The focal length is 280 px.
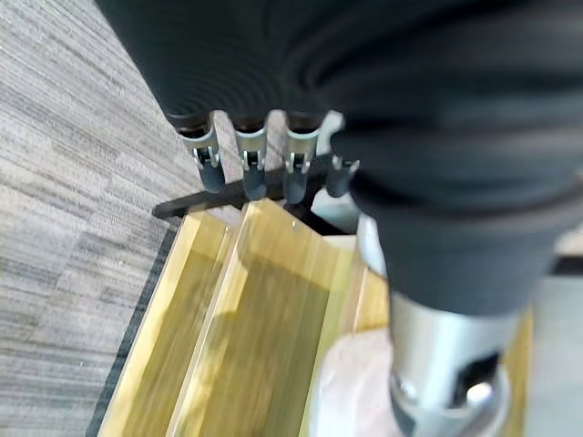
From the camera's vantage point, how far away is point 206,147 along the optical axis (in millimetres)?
132

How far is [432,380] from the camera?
0.10 m

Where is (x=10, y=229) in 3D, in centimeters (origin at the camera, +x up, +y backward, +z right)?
(0.8, -40.2, -41.4)

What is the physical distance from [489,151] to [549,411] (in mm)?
365

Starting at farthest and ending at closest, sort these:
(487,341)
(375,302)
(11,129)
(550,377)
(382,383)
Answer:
(11,129) > (550,377) > (375,302) > (382,383) > (487,341)

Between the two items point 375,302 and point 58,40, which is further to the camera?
point 58,40

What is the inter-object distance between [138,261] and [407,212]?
0.56 m

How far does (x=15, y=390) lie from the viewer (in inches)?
15.78

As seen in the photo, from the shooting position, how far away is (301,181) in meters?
0.16

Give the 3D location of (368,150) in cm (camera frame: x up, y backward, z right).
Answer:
(1.7, -5.8, 1.4)

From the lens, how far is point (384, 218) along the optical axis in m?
0.06

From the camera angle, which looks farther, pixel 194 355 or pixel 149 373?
pixel 149 373

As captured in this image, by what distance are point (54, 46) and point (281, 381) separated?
619 millimetres

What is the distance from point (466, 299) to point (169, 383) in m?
0.51

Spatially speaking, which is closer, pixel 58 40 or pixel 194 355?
pixel 194 355

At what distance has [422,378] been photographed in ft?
0.33

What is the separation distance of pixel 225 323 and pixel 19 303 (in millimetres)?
327

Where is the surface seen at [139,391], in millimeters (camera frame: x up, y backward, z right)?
(-241, -436, -244)

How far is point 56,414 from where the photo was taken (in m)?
0.43

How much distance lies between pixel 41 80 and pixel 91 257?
0.28 m

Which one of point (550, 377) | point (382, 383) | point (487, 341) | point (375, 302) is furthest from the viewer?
point (550, 377)

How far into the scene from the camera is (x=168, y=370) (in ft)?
1.49

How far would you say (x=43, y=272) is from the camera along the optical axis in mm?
427
